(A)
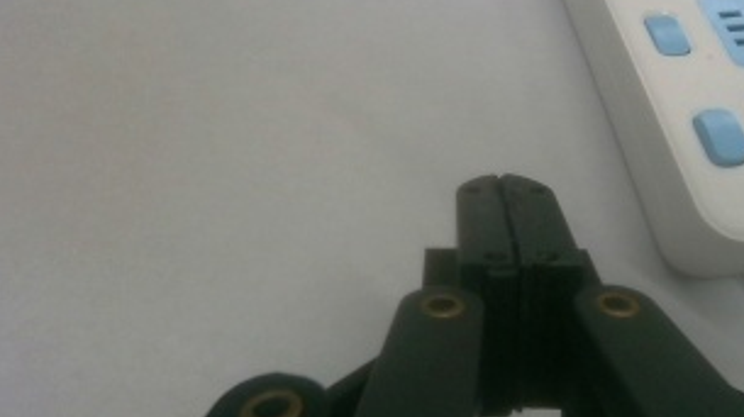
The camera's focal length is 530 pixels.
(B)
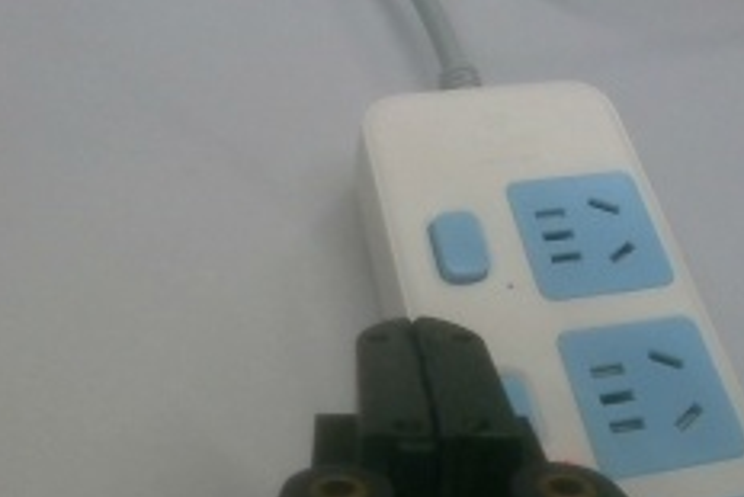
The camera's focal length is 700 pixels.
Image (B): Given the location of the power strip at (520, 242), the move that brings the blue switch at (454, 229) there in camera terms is 16 millimetres right, 3 millimetres down and 1 millimetre forward.
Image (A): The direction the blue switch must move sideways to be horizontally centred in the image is left.
